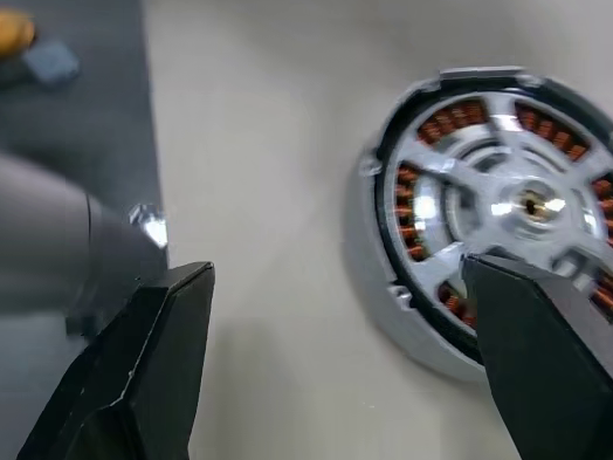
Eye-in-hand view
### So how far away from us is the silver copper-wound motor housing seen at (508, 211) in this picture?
12.9 cm from the camera.

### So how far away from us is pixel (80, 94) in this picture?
83.6 cm from the camera.

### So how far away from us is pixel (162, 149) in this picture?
14.3 cm from the camera.

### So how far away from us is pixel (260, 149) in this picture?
14.9 cm from the camera.

